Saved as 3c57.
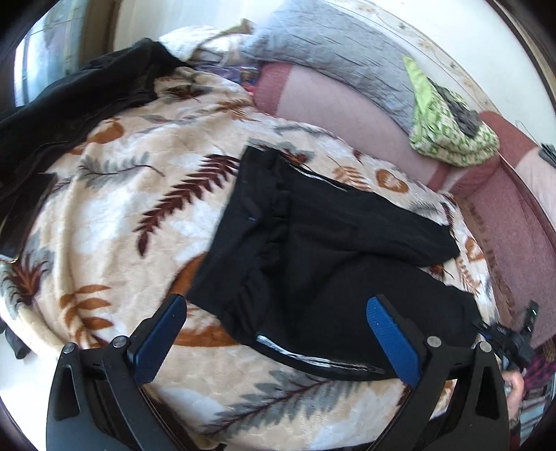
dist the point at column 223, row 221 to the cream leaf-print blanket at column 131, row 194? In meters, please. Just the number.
0.127
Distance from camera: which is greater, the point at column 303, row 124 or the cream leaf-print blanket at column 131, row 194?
point at column 303, row 124
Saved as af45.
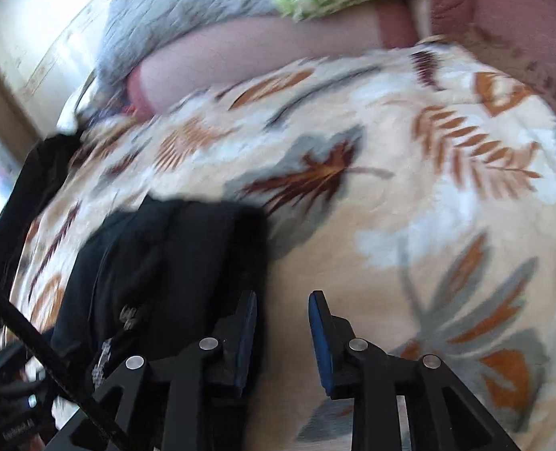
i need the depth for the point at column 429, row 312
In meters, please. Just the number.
0.114
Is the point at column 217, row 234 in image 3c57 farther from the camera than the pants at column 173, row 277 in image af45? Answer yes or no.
yes
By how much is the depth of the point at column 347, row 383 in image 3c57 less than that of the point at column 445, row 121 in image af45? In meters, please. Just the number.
0.028
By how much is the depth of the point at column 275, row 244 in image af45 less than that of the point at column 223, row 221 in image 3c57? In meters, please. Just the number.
0.069
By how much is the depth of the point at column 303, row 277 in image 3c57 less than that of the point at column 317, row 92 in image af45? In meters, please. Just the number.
0.089
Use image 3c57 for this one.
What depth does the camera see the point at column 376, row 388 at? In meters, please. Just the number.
0.179
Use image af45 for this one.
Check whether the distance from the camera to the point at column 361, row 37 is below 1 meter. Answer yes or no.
yes
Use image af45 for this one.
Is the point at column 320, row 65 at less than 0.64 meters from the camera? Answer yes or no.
yes
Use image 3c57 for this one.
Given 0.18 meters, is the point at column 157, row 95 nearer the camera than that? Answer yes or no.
no
